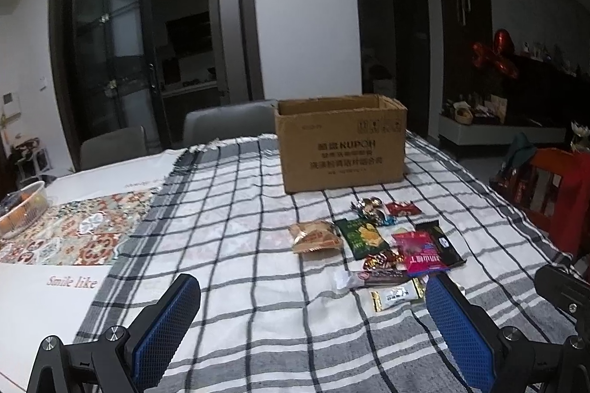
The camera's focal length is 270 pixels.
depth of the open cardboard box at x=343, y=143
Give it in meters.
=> 0.469
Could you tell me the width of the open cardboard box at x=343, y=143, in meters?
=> 0.229
